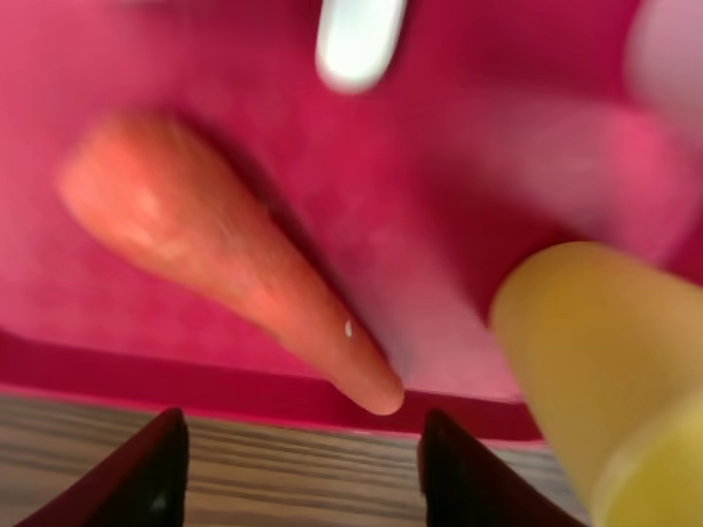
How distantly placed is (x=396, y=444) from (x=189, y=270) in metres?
0.151

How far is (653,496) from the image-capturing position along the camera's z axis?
4.68 inches

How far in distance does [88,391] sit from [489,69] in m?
0.179

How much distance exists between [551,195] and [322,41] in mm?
103

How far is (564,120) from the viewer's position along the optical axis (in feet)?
0.561

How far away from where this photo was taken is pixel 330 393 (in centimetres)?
20.0

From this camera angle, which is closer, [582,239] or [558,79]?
[558,79]

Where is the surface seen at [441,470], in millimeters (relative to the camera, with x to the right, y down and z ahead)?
(15, 35, 82)

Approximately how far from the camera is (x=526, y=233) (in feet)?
0.620

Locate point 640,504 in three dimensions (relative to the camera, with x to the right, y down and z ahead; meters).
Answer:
(0.070, 0.059, 0.121)

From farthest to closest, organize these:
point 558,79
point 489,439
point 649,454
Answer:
point 489,439
point 558,79
point 649,454

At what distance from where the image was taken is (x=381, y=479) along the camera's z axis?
24.4cm

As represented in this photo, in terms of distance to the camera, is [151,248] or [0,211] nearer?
[151,248]

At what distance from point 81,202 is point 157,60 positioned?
0.050m

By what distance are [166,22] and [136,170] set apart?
0.162 ft

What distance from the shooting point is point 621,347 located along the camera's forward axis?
132 mm

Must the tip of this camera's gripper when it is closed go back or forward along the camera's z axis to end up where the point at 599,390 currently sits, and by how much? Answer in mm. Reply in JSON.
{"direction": "forward", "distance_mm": 36}

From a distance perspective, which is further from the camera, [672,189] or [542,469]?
[542,469]

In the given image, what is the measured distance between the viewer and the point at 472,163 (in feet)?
0.562

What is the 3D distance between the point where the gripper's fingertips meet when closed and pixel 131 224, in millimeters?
67

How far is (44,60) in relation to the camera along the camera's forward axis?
0.422 ft

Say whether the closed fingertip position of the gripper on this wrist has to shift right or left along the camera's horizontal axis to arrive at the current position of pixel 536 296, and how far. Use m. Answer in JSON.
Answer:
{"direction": "right", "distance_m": 0.074}

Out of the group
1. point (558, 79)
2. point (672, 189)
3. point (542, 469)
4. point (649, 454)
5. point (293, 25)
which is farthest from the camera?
point (542, 469)

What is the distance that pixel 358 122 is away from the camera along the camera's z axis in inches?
6.15

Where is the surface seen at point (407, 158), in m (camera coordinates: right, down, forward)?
(0.019, -0.036, 0.165)

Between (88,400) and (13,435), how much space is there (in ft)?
0.186

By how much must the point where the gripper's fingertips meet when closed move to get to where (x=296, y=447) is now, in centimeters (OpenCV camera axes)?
(-1.6, 5.2, 12.6)
